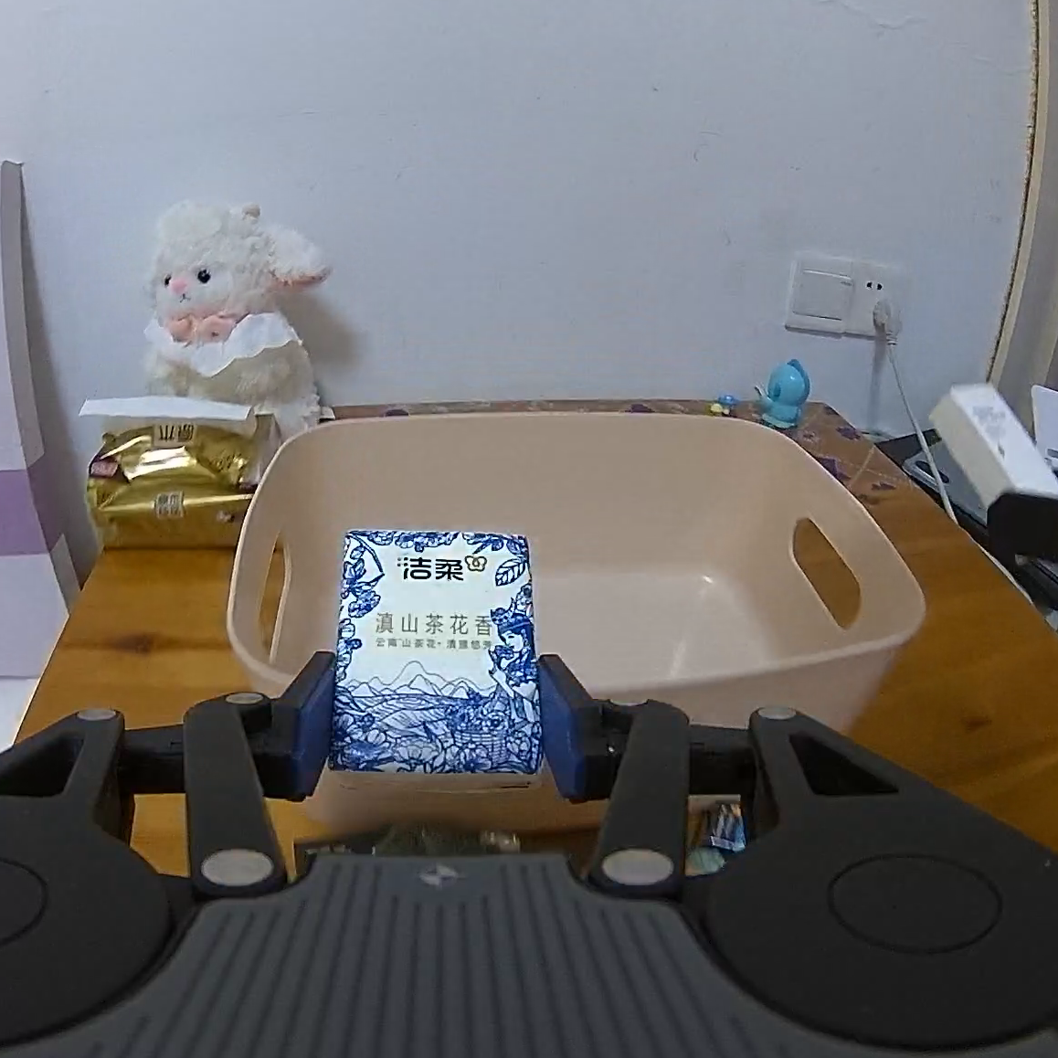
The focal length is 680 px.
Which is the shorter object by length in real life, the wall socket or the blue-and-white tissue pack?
the blue-and-white tissue pack
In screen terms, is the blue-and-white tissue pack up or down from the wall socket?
down
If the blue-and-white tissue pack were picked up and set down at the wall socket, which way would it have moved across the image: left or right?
right
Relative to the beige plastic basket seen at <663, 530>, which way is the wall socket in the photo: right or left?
right
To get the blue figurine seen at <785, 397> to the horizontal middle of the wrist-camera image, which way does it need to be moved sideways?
left
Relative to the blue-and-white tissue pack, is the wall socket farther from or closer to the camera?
farther
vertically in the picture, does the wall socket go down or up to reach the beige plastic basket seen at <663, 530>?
down
